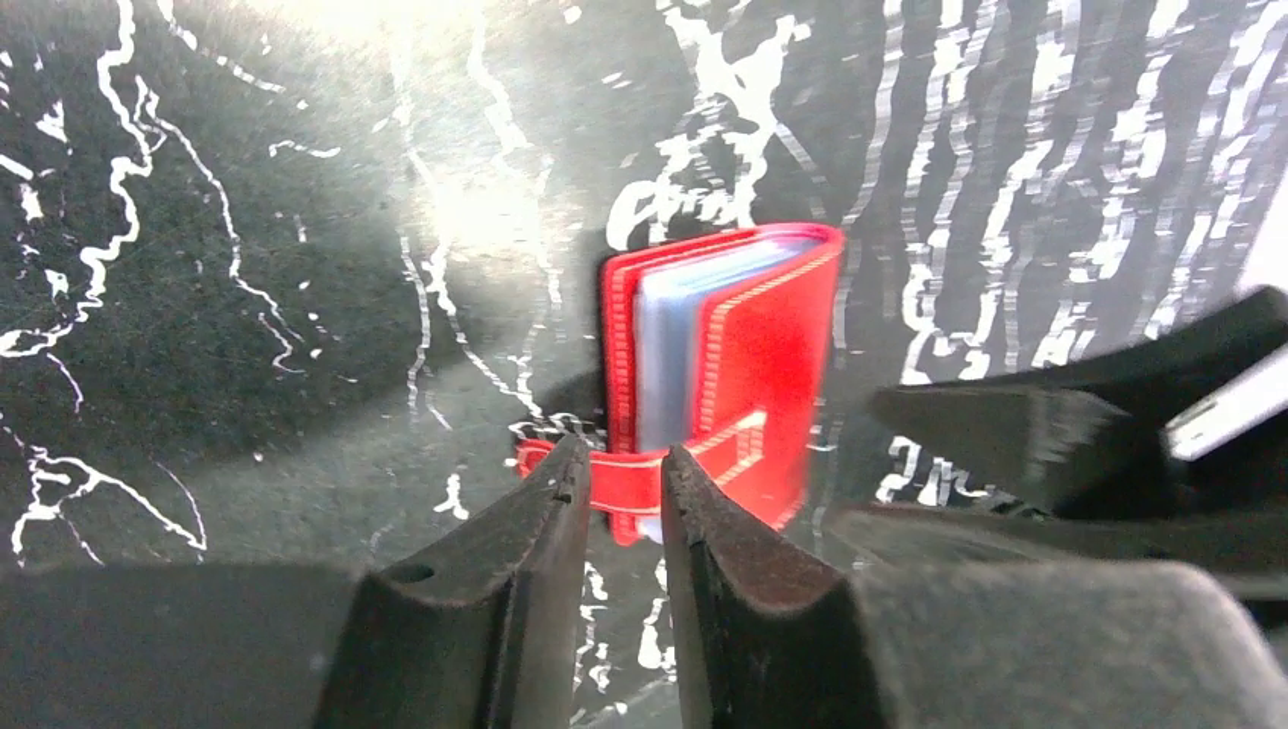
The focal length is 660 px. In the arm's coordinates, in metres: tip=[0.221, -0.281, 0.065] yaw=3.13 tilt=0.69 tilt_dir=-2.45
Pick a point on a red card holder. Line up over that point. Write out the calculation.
Red card holder: pixel (763, 318)
Going straight down, the gripper lands at: (527, 366)
Error right in the image ≈ 0.058 m
Error up in the image ≈ 0.014 m
Image right, in the arm's axes = (cos(yaw), sin(yaw)) = (cos(3.13), sin(3.13)) = (-1.000, 0.012)
Image up, in the arm's axes = (-sin(yaw), cos(yaw)) = (-0.012, -1.000)
Move = error right * image right + error up * image up = 0.058 * (-1.000, 0.012) + 0.014 * (-0.012, -1.000) = (-0.058, -0.013) m
Target = tip + move = (0.221, -0.281) + (-0.058, -0.013) = (0.163, -0.294) m
Length of the move = sqrt((-0.058)^2 + (-0.013)^2) = 0.059 m
Lined up to begin with (within 0.02 m)? 0.059 >= 0.02, so no
